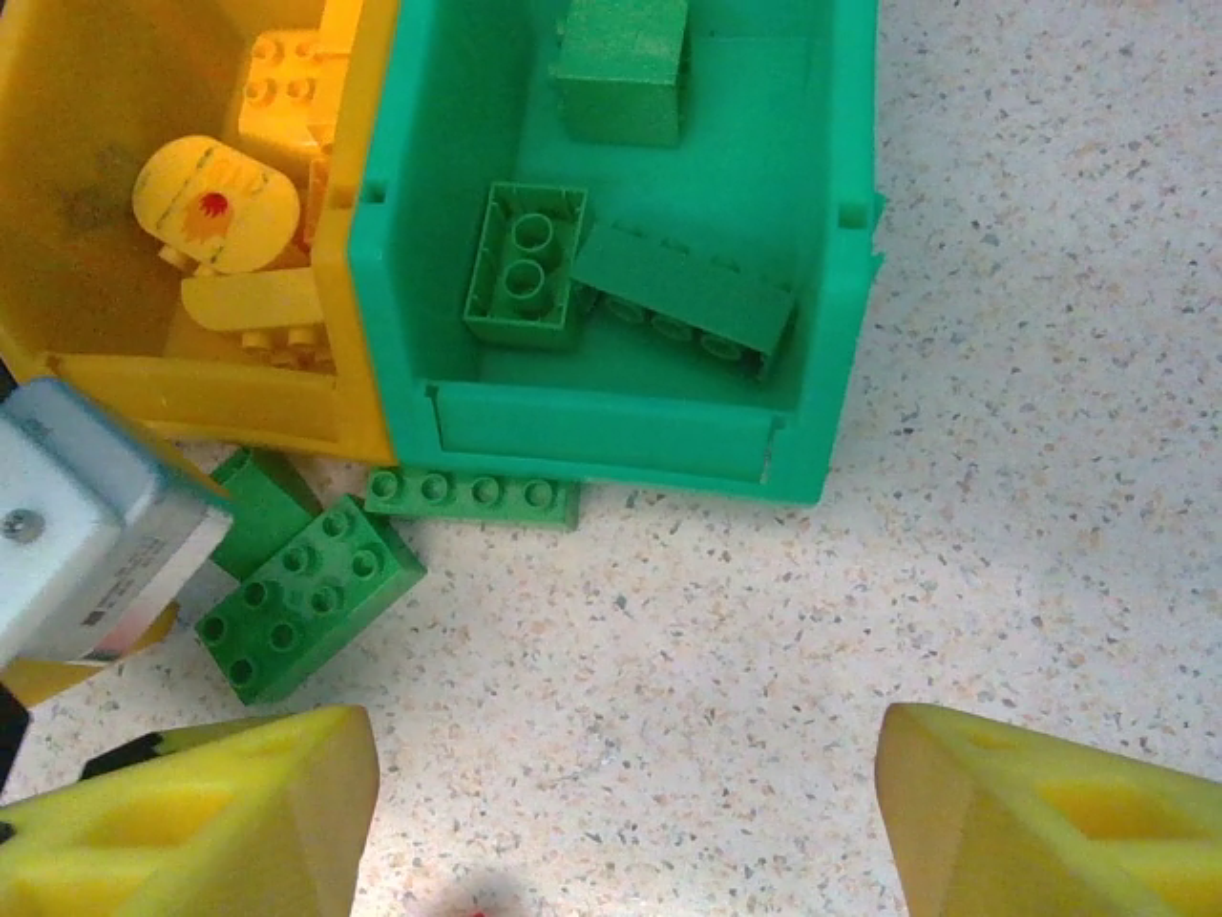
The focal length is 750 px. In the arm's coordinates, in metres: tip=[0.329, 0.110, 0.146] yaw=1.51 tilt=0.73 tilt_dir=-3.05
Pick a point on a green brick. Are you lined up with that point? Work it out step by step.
Green brick: pixel (294, 612)
Spot straight below the gripper: (684, 696)
Gap right in the image ≈ -0.115 m
Gap up in the image ≈ 0.025 m
Image right, in the arm's axes = (cos(yaw), sin(yaw)) = (cos(1.51), sin(1.51)) = (0.061, 0.998)
Image up, in the arm's axes = (-sin(yaw), cos(yaw)) = (-0.998, 0.061)
Move = gap right × image right + gap up × image up = -0.115 × (0.061, 0.998) + 0.025 × (-0.998, 0.061) = (-0.032, -0.113) m
New position = tip + move = (0.329, 0.110) + (-0.032, -0.113) = (0.297, -0.003) m
Distance to move = √((-0.032)² + (-0.113)²) = 0.117 m
Lined up (within 0.02 m)? 0.117 ≥ 0.02, so no
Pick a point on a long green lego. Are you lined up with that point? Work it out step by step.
Long green lego: pixel (277, 505)
Spot straight below the gripper: (684, 696)
Gap right in the image ≈ -0.123 m
Gap up in the image ≈ 0.058 m
Image right, in the arm's axes = (cos(yaw), sin(yaw)) = (cos(1.51), sin(1.51)) = (0.061, 0.998)
Image up, in the arm's axes = (-sin(yaw), cos(yaw)) = (-0.998, 0.061)
Move = gap right × image right + gap up × image up = -0.123 × (0.061, 0.998) + 0.058 × (-0.998, 0.061) = (-0.065, -0.119) m
New position = tip + move = (0.329, 0.110) + (-0.065, -0.119) = (0.264, -0.009) m
Distance to move = √((-0.065)² + (-0.119)²) = 0.136 m
Lined up (within 0.02 m)? 0.136 ≥ 0.02, so no
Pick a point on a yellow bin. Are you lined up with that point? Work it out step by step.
Yellow bin: pixel (104, 77)
Spot straight below the gripper: (684, 696)
Gap right in the image ≈ -0.175 m
Gap up in the image ≈ 0.190 m
Image right, in the arm's axes = (cos(yaw), sin(yaw)) = (cos(1.51), sin(1.51)) = (0.061, 0.998)
Image up, in the arm's axes = (-sin(yaw), cos(yaw)) = (-0.998, 0.061)
Move = gap right × image right + gap up × image up = -0.175 × (0.061, 0.998) + 0.190 × (-0.998, 0.061) = (-0.200, -0.163) m
New position = tip + move = (0.329, 0.110) + (-0.200, -0.163) = (0.129, -0.053) m
Distance to move = √((-0.200)² + (-0.163)²) = 0.258 m
Lined up (within 0.02 m)? 0.258 ≥ 0.02, so no
